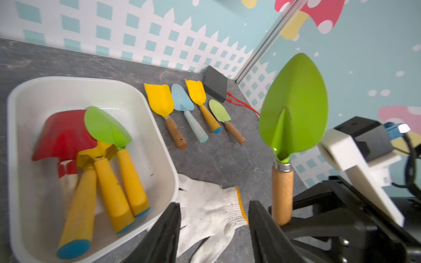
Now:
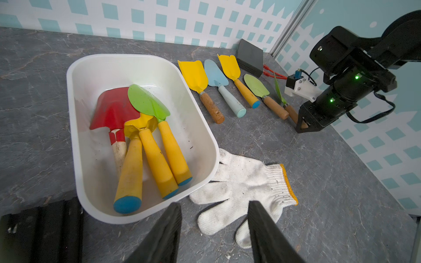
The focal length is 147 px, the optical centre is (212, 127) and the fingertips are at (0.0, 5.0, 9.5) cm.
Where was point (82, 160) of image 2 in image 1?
[20, 198]
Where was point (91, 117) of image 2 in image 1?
[35, 144]
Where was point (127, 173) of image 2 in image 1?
[76, 213]
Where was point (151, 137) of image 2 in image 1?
[108, 167]
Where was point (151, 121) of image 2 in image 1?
[110, 149]
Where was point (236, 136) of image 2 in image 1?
[198, 161]
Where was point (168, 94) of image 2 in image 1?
[131, 118]
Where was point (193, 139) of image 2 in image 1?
[154, 166]
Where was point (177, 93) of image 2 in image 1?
[140, 118]
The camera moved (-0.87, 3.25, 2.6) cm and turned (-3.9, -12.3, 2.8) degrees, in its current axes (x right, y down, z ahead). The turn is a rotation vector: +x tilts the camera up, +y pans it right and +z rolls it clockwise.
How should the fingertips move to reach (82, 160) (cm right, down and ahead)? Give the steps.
In image 1: (20, 198)
Lens distortion: small, but non-square pixels can throw off triangulation
Estimated depth ≈ 15.7 cm
Right of the camera ≈ -13.9 cm
Down from the camera ≈ 3.3 cm
From the fingertips = (right, down, depth) - fingertips = (-13.9, 3.3, 15.7) - (0.0, 5.0, 9.5) = (-13.9, -1.7, 6.2) cm
Would the fingertips close on that exact spot? no
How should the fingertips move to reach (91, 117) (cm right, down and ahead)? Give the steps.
In image 1: (35, 144)
Lens distortion: small, but non-square pixels can throw off triangulation
Estimated depth ≈ 23.4 cm
Right of the camera = (x - centre x) · depth / focal length = (91 - 212) · 23.4 / 147 = -19.3 cm
Down from the camera = (y - centre y) · depth / focal length = (117 - 127) · 23.4 / 147 = -1.6 cm
From the fingertips = (right, down, depth) - fingertips = (-19.3, -1.6, 23.4) - (0.0, 5.0, 9.5) = (-19.3, -6.6, 13.9) cm
Would the fingertips close on that exact spot? no
